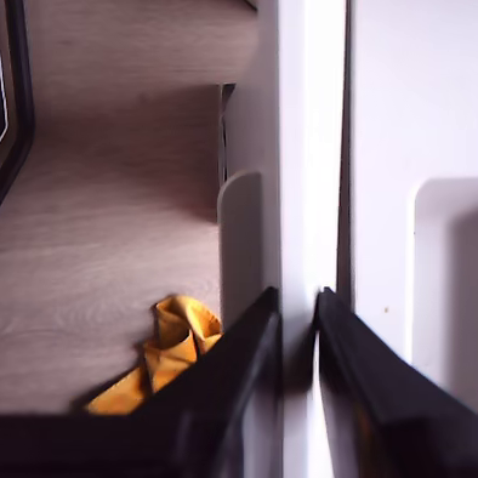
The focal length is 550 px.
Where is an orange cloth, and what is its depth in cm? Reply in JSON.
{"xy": [187, 329], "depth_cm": 80.3}
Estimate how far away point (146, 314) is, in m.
0.815
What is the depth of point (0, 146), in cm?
65.0
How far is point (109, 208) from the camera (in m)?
0.780
